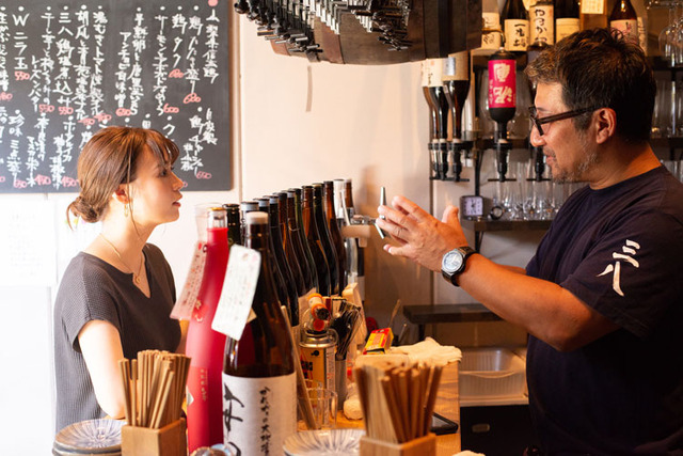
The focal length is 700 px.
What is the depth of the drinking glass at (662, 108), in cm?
302.3
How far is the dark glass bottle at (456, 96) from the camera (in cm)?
280.6
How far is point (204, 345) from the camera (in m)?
1.100
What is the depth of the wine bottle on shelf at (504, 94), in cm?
275.8
